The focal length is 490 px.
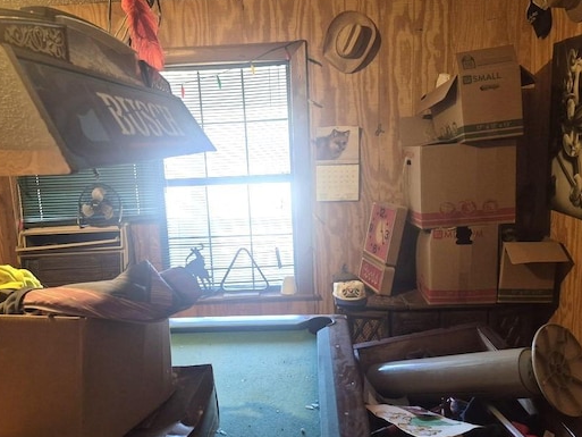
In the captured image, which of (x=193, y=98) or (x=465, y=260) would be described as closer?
(x=465, y=260)

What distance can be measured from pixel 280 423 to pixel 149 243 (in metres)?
2.04

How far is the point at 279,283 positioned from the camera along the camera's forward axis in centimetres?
333

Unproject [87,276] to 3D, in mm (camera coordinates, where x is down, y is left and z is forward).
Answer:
(368, 1292, 3045)

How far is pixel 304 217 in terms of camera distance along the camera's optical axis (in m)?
3.17

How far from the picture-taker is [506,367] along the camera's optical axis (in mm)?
1472

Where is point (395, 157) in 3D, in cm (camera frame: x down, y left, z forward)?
(-38, -65, 307)

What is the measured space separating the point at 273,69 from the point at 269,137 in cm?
43

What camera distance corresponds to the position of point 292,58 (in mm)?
3036

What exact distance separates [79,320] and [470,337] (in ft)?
5.43

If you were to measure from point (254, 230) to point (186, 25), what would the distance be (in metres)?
1.36

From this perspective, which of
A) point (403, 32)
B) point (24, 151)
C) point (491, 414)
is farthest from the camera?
point (403, 32)

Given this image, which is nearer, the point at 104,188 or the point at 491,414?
the point at 491,414

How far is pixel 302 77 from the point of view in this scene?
3028mm

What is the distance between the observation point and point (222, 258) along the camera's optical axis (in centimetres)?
332

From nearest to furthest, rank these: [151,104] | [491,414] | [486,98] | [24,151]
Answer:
[24,151]
[151,104]
[491,414]
[486,98]

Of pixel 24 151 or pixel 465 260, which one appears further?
pixel 465 260

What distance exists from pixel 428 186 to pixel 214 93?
1.50m

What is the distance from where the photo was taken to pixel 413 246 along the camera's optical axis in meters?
2.75

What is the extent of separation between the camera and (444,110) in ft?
8.54

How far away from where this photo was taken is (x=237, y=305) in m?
3.25

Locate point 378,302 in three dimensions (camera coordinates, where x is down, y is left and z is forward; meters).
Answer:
(0.44, -0.46, 2.57)

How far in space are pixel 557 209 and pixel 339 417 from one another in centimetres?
193
